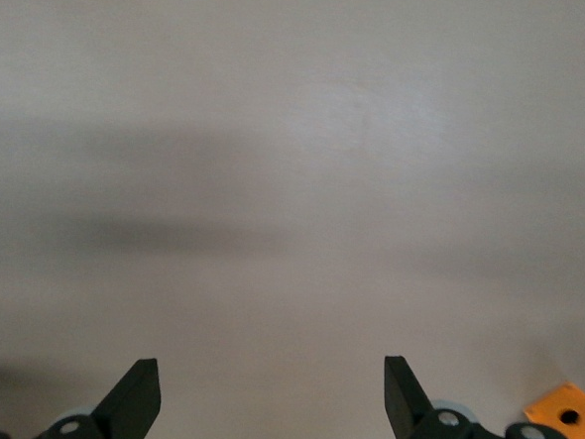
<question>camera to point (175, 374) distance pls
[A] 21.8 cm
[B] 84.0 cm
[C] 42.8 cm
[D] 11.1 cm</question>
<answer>[C]</answer>
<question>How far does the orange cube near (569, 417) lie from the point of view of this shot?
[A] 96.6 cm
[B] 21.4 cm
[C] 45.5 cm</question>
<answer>[C]</answer>
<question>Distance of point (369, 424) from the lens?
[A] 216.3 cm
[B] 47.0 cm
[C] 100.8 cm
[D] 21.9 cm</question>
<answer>[B]</answer>
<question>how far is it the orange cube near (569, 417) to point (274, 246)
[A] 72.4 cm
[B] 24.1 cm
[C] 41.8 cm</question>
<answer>[C]</answer>
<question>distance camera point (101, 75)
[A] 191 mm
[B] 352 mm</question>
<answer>[B]</answer>
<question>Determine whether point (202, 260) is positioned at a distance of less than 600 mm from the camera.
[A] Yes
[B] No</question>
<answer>[A]</answer>
